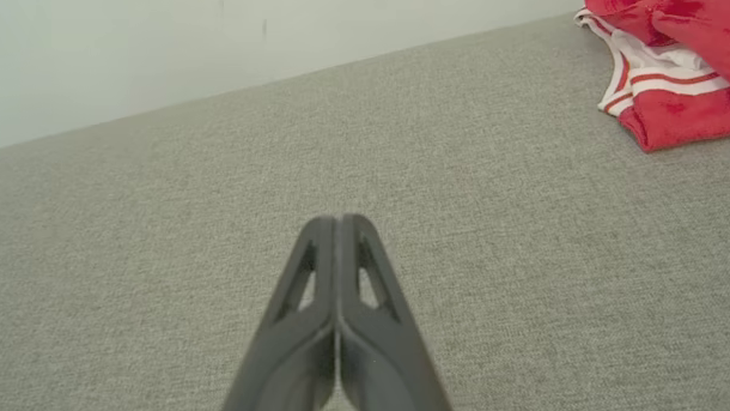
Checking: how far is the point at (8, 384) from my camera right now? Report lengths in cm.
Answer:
Roughly 24.8 centimetres
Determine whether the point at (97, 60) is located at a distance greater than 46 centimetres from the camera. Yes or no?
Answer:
Yes
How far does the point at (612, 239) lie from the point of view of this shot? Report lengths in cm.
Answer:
Roughly 23.5 centimetres
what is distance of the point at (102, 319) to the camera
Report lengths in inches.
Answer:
Roughly 10.4 inches
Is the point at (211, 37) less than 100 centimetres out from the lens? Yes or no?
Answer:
Yes
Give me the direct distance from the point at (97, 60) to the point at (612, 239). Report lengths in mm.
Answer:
Roughly 591 millimetres
